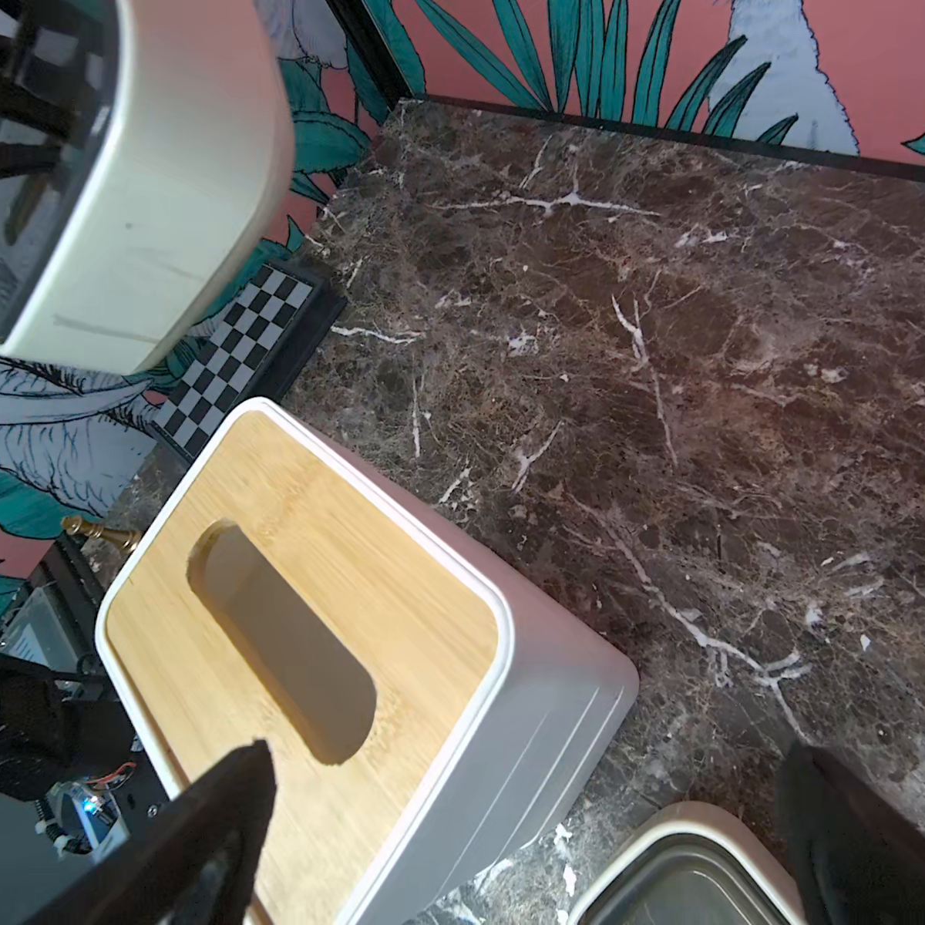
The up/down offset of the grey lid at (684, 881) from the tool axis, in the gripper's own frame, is 19.7 centimeters down.
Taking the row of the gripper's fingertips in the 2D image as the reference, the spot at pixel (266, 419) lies above it.
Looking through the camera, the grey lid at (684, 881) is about 25.9 centimeters away.
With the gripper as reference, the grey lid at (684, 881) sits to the right.
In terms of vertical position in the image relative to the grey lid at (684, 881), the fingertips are further up.
